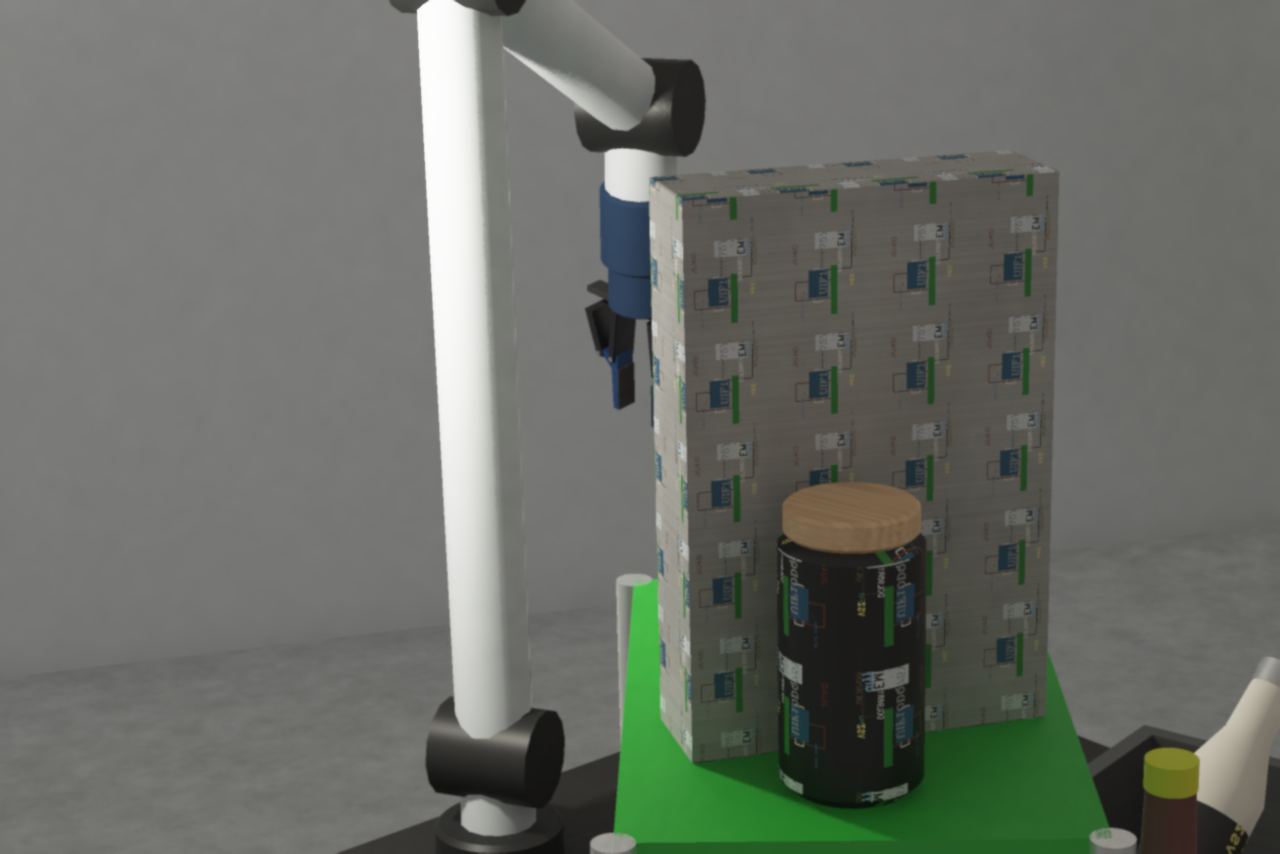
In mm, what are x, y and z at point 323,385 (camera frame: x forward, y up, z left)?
(4152, 68, 516)

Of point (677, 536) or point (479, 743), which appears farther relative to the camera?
point (479, 743)

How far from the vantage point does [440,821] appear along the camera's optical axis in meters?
1.964

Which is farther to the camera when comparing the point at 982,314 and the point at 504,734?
the point at 504,734

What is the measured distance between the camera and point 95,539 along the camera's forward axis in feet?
13.512

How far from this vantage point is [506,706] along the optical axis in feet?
6.264

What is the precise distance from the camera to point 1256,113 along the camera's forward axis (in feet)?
14.698

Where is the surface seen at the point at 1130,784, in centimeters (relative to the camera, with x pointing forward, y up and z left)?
(186.6, -26.2, -36.0)

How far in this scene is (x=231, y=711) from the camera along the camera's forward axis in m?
3.983

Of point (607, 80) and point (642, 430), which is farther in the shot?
point (642, 430)

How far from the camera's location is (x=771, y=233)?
1.207 metres

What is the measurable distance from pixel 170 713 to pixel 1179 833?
9.145 feet

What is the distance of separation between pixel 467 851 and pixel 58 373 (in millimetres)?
2285

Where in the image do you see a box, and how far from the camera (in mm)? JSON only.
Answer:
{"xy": [853, 383], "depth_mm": 1239}

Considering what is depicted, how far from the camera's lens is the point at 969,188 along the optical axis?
1.227 meters

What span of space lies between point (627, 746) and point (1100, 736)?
2631mm

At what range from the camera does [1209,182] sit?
449.1cm

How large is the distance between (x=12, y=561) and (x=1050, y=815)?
10.252 ft
